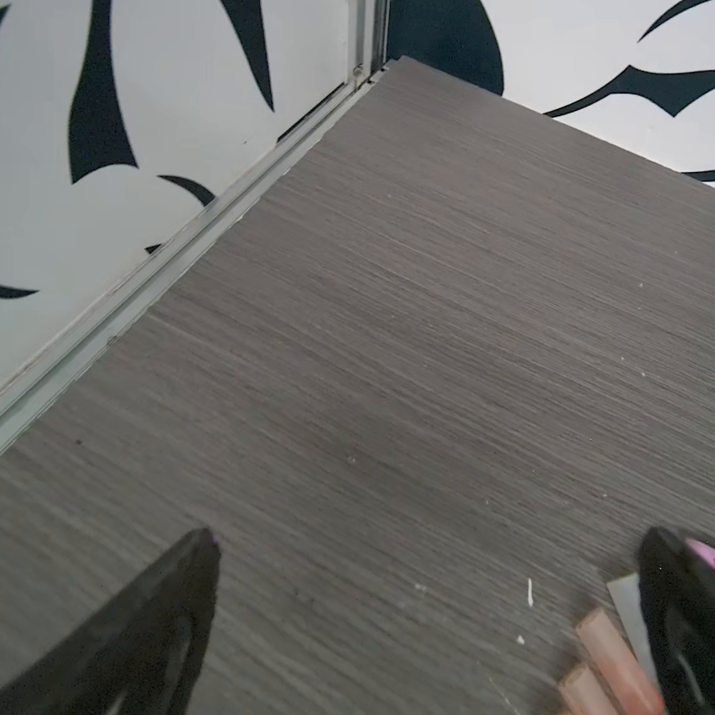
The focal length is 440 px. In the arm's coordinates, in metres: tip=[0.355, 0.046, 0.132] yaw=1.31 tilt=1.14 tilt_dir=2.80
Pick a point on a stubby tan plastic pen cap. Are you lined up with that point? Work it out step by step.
Stubby tan plastic pen cap: pixel (617, 659)
Going straight down, the gripper lands at: (370, 615)
Error right in the picture: about 0.103 m
Error up in the picture: about -0.014 m
Picture right, in the arm's axes = (cos(yaw), sin(yaw)) = (cos(1.31), sin(1.31)) = (0.258, 0.966)
Picture up, in the arm's axes = (-sin(yaw), cos(yaw)) = (-0.966, 0.258)
Move = error right * picture right + error up * picture up = 0.103 * (0.258, 0.966) + (-0.014) * (-0.966, 0.258) = (0.040, 0.096) m
Goal = tip + move = (0.355, 0.046) + (0.040, 0.096) = (0.395, 0.142) m
Distance to move = sqrt(0.040^2 + 0.096^2) = 0.104 m
Lined up (within 0.02 m)? 0.104 >= 0.02, so no
